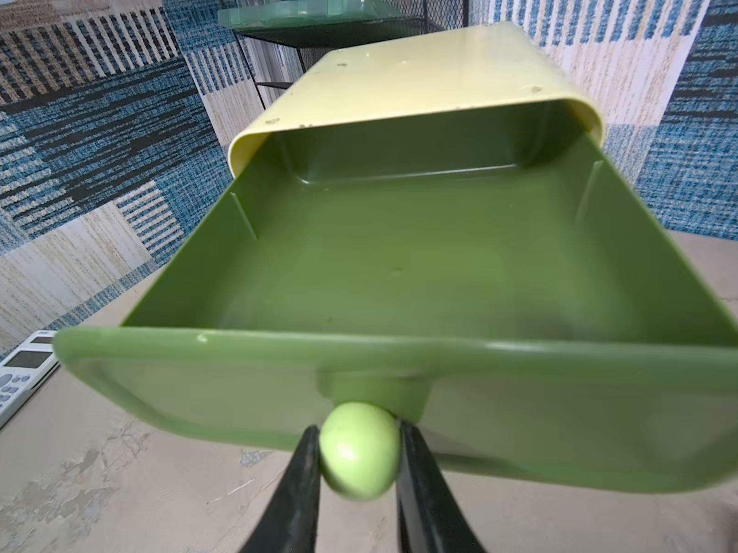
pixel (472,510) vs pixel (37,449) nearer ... pixel (472,510)
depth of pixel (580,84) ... 40.0 cm
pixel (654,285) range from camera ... 10.4 cm
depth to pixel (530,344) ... 7.0 cm
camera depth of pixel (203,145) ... 57.8 cm
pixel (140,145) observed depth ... 49.7 cm
